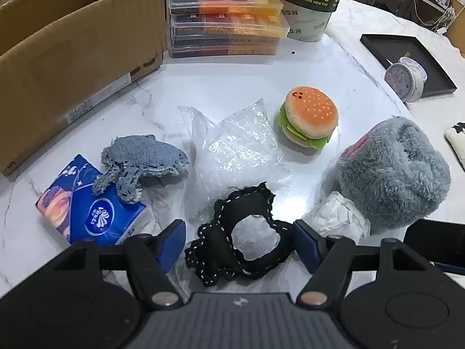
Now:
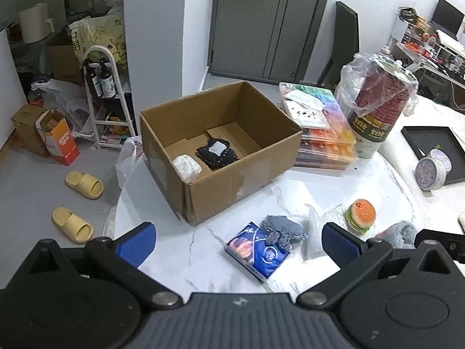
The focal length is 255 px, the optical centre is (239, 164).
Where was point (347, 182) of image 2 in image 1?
[279, 70]
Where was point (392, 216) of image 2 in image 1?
[369, 119]
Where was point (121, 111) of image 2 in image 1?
hidden
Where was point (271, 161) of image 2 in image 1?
[102, 37]
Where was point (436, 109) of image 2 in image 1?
[397, 21]
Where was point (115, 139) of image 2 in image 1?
hidden
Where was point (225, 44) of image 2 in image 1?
out of view
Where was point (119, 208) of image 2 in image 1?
out of view
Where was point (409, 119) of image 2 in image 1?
[368, 28]
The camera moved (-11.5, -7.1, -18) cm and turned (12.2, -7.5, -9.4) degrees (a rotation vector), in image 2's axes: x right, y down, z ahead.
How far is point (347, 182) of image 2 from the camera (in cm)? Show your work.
In image 1: (279, 70)
Lens distortion: too large to triangulate
Depth by eye ≈ 45.9 cm
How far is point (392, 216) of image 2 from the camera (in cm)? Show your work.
In image 1: (369, 119)
Lens distortion: too large to triangulate
Depth by eye ≈ 41.7 cm
